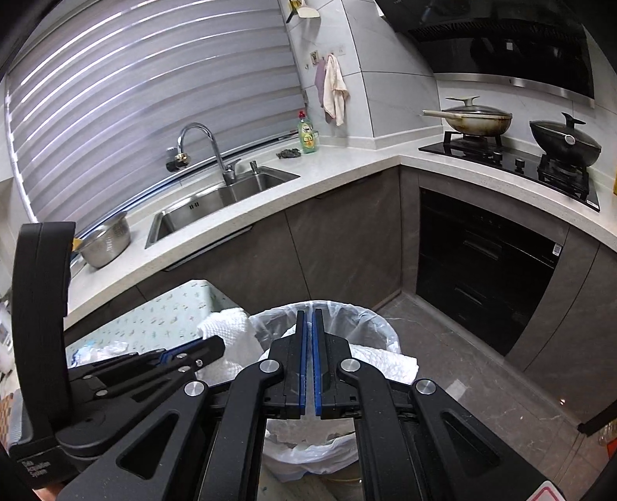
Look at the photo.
the spot at pixel (341, 126) z-depth: 1050 millimeters.
the spot at pixel (373, 298) camera depth: 1141 millimeters.
depth of the spot at pixel (270, 171): 1016 millimeters.
viewer distance to the spot at pixel (423, 129): 1028 millimeters.
